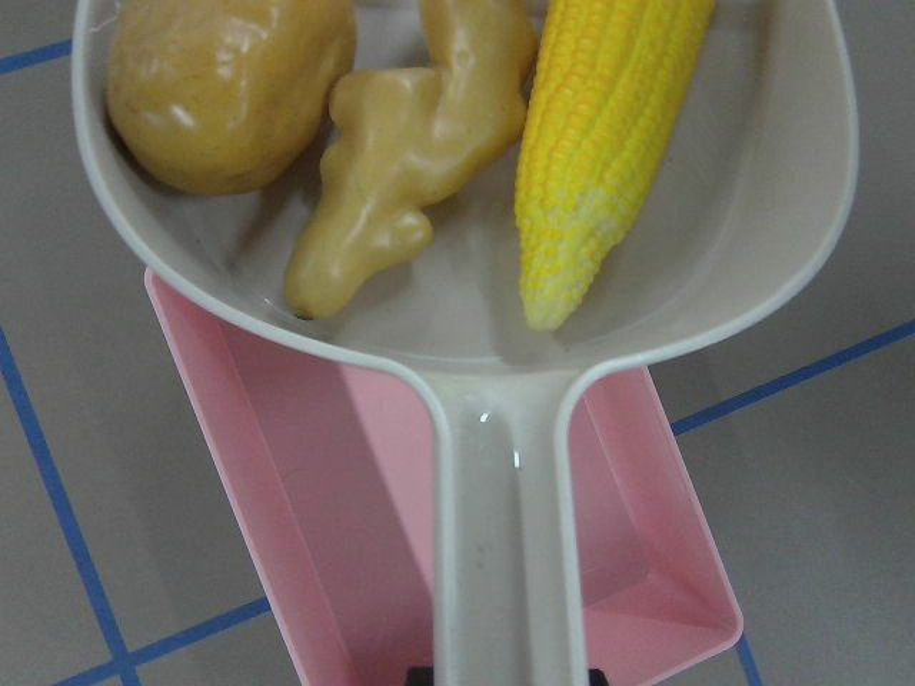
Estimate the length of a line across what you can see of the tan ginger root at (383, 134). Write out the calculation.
Physical size ≈ 4.2 cm
Edges: (333, 91), (453, 193)
Size in the image = √((453 − 333)² + (193 − 91)²) = 157 px
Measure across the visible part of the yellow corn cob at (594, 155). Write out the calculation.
Physical size ≈ 4.1 cm
Edges: (523, 135), (655, 173)
Size in the image = √((655 − 523)² + (173 − 135)²) = 137 px
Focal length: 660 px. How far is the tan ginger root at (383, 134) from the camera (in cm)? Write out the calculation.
Distance from the camera = focal length × physical size / size in the image = 660 × 4.2 / 157 = 17.7 cm
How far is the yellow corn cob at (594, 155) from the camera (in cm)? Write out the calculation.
Distance from the camera = focal length × physical size / size in the image = 660 × 4.1 / 137 = 19.8 cm
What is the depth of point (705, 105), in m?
0.212
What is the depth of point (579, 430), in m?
0.478
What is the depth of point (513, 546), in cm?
13.3
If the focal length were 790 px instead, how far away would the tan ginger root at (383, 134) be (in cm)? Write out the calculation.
Distance from the camera = focal length × physical size / size in the image = 790 × 4.2 / 157 = 21.1 cm
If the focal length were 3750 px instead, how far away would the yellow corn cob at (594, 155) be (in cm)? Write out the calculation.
Distance from the camera = focal length × physical size / size in the image = 3750 × 4.1 / 137 = 112.2 cm
